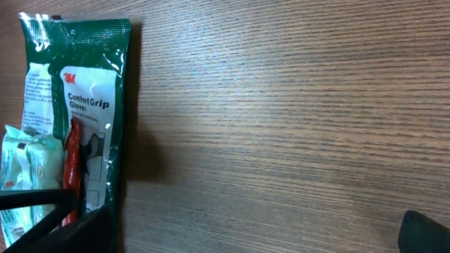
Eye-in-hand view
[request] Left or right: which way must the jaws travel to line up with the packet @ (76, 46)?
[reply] left
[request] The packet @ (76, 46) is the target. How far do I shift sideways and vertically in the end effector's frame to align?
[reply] left 146 mm, up 23 mm
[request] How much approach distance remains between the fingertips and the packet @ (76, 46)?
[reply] approximately 167 mm
